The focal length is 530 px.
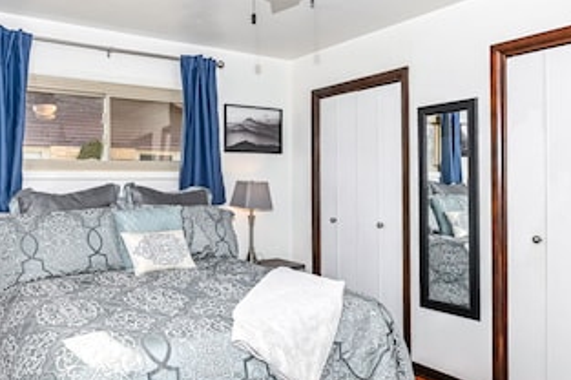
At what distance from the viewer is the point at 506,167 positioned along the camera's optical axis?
330cm

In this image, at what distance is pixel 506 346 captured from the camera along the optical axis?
3304mm

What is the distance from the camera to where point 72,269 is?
9.76 ft

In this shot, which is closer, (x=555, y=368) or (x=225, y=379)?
(x=225, y=379)

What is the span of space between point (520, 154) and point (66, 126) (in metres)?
3.03

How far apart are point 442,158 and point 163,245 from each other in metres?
1.92

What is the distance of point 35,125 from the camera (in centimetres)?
365

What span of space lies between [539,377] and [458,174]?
4.18 ft

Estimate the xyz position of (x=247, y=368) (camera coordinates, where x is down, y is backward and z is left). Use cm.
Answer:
(67, -203, 15)

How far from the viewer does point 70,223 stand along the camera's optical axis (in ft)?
10.2

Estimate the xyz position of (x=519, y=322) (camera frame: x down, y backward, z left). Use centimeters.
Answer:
(78, -325, -137)

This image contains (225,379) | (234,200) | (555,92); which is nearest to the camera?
(225,379)

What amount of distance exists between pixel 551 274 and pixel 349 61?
223 cm

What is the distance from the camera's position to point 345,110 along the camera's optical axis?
14.6 feet

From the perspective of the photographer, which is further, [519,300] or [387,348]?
[519,300]

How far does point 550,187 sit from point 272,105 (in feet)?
8.33

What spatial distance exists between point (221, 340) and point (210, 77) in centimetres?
279

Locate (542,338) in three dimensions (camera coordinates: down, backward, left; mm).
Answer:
(839, -3134, -1448)

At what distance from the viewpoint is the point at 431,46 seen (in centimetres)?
372

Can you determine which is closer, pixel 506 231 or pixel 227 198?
pixel 506 231

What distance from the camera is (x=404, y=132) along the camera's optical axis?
3.91 m

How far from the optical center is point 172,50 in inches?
168

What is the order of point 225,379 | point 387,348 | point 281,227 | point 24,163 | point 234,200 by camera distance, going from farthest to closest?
point 281,227 > point 234,200 > point 24,163 > point 387,348 > point 225,379
